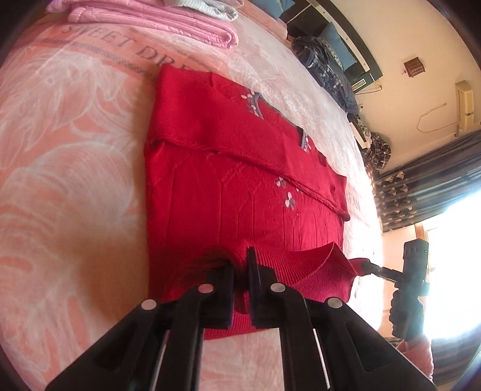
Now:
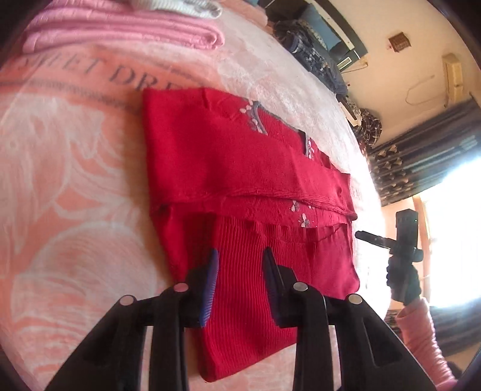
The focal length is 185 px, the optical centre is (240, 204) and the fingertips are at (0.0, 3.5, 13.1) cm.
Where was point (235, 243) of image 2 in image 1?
[214, 190]
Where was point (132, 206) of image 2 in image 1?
[131, 139]
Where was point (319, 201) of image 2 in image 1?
[308, 186]
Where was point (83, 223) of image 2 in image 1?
[89, 141]
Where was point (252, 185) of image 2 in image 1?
[239, 148]
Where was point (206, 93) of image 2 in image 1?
[213, 76]
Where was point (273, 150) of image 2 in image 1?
[265, 130]
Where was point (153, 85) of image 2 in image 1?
[170, 63]
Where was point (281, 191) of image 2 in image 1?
[266, 161]
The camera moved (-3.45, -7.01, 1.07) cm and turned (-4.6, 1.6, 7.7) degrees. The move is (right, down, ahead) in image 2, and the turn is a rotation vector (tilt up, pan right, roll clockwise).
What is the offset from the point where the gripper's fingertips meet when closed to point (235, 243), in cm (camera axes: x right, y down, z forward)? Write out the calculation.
Match in image 1: (214, 190)
Lens distortion: small
Without the rotation = (214, 190) rotated by (4.6, -1.6, -7.7) degrees = (206, 179)
Shift in y = 179 - 243 = -64 px
Pixels from centre = 179 - 204 = -25 px
Depth = (focal length · move down - pixels from centre · move ahead) / shift = (185 · (-7.01) - (-25) · 1.07) / (-64) = (-1296.85 - (-26.75)) / (-64) = -1270.1 / (-64) = 19.8 cm
Right of the camera = (x - centre x) · depth / focal length = (235 - 240) · 19.8 / 185 = -0.5 cm
Down from the camera = (y - centre y) · depth / focal length = (243 - 204) · 19.8 / 185 = 4.2 cm
Offset = (right, down, depth) - fingertips = (-0.5, 4.2, 19.8) - (0.0, 3.5, 13.1) = (-0.5, 0.7, 6.7) cm
Between the fingers? no
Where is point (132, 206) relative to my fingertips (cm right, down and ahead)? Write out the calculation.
Match in image 1: (131, 139)
Lens distortion: too large to triangulate
Depth ≈ 14.8 cm
Right of the camera ≈ -9.8 cm
Down from the camera ≈ 0.2 cm
Offset = (right, down, depth) - fingertips = (-9.8, 0.2, 14.8) - (0.0, 3.5, 13.1) = (-9.8, -3.3, 1.7) cm
Between the fingers? no
